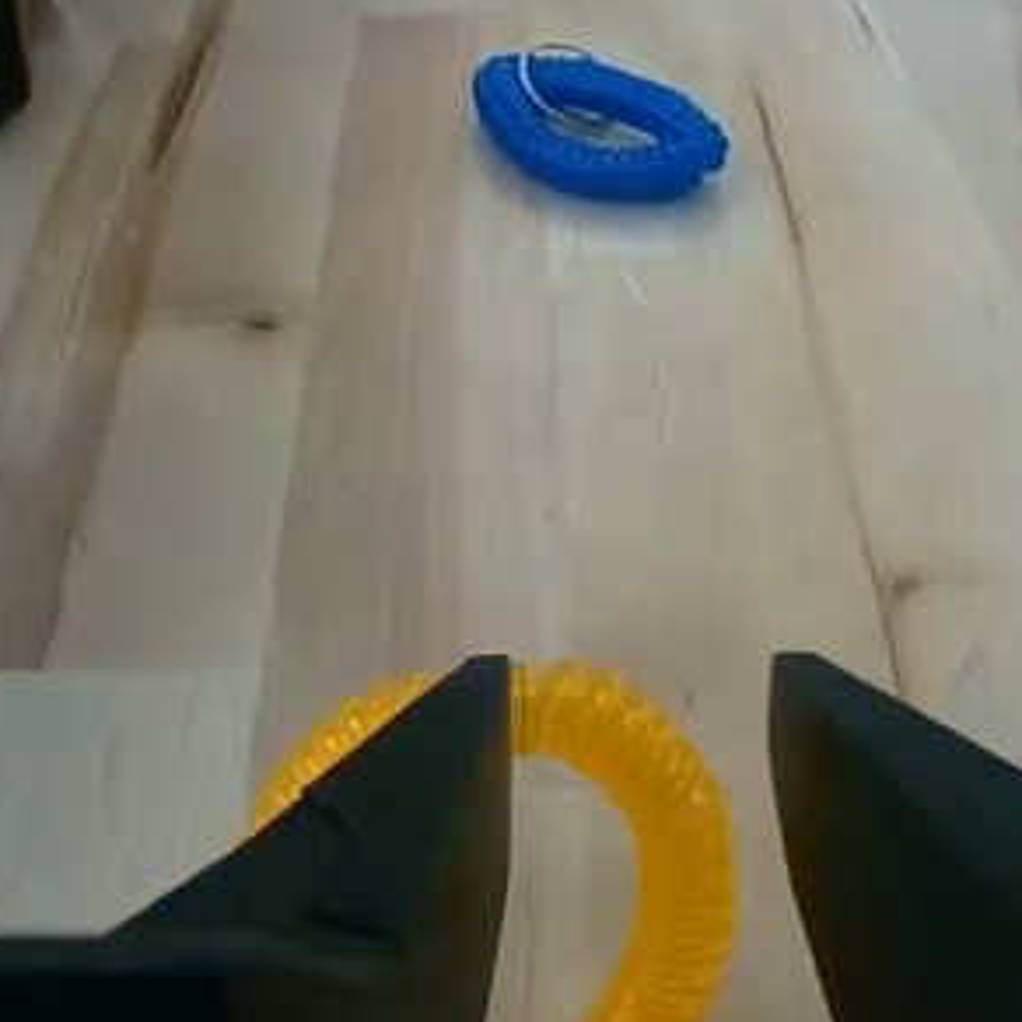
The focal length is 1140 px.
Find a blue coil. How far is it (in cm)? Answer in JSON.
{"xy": [624, 173], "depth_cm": 23.2}
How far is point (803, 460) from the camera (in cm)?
18.6
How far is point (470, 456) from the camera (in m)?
0.18
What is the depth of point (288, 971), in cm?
4.1
